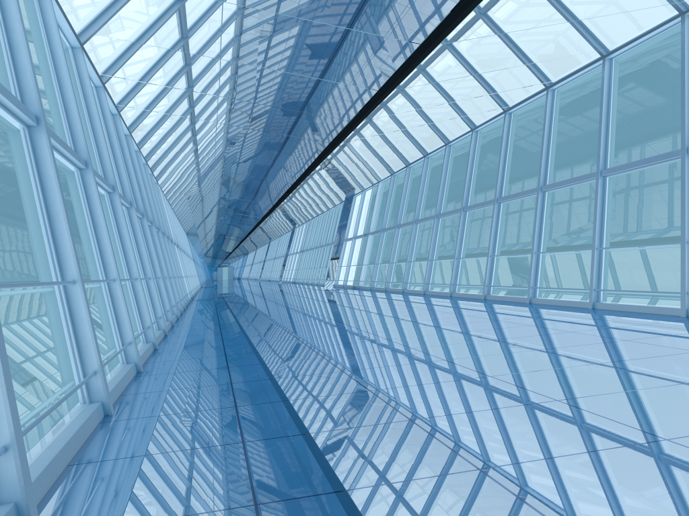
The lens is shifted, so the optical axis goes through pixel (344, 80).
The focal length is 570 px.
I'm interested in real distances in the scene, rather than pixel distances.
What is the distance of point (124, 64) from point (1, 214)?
54.1 feet

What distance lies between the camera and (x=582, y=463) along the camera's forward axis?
2587 mm

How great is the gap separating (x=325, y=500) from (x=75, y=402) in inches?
677

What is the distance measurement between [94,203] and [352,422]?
163 inches

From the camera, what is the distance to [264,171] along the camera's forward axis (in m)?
17.0

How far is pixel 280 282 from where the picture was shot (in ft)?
138

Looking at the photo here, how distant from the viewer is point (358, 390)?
440 cm

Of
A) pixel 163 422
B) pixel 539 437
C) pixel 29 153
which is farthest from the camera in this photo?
pixel 29 153

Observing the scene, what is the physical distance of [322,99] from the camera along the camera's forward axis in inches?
390

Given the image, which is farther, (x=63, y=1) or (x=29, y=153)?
(x=29, y=153)

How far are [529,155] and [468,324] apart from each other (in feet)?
111

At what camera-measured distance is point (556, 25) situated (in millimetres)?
7914

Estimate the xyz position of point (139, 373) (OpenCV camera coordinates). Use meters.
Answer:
(-2.13, 3.04, 5.92)

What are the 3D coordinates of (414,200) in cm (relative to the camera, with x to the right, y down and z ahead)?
(467, 796, 3780)

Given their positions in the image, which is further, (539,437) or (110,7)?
(110,7)

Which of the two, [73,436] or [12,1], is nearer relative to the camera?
[73,436]

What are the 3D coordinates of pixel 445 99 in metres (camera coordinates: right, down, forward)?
(1.94, 0.35, 10.98)

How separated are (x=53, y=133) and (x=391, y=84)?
5.35m

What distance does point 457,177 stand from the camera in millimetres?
37696

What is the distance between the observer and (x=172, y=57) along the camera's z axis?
8.89 m

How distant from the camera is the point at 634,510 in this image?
2084 mm

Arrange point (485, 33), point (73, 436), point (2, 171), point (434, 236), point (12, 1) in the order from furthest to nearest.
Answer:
1. point (2, 171)
2. point (434, 236)
3. point (485, 33)
4. point (12, 1)
5. point (73, 436)

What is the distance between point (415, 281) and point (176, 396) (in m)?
31.2
